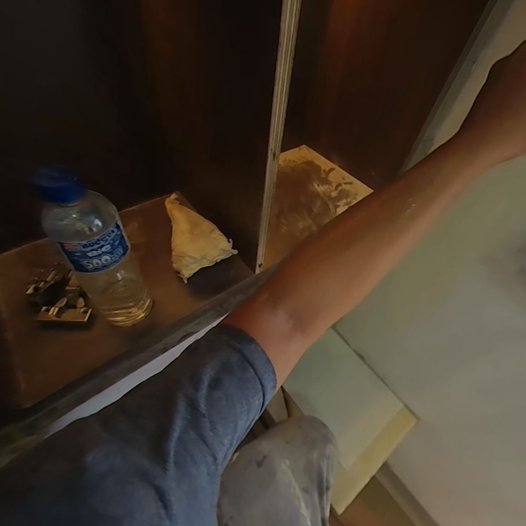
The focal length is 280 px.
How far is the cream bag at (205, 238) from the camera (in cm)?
43.9
